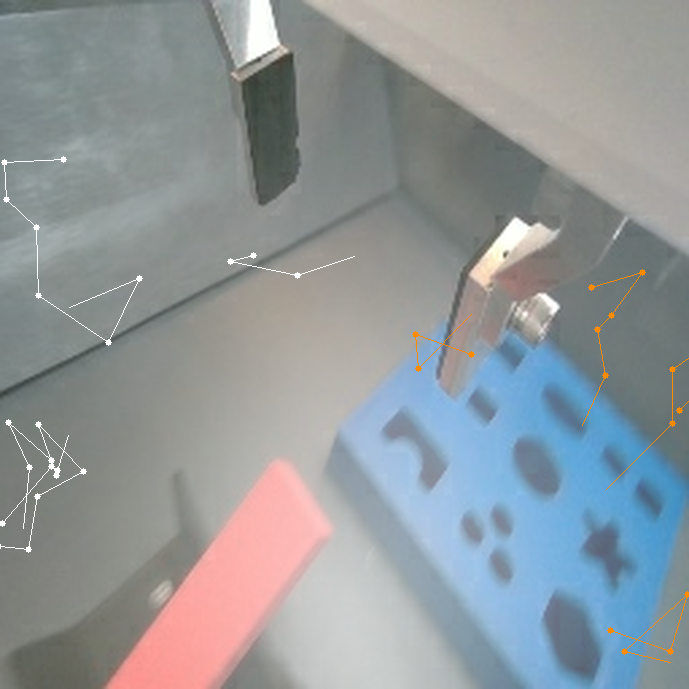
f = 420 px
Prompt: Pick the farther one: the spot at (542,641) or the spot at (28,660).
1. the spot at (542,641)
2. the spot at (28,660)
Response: 1

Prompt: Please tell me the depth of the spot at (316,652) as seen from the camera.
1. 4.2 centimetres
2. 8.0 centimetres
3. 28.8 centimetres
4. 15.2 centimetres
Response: 3

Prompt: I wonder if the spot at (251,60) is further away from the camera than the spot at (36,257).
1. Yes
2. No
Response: 2

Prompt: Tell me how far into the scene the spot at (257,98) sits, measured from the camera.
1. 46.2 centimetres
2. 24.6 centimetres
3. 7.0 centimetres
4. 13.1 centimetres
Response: 4

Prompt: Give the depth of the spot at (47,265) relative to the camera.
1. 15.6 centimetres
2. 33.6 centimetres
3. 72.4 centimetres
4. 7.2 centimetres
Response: 2

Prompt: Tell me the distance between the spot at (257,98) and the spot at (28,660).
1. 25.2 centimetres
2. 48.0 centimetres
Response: 1

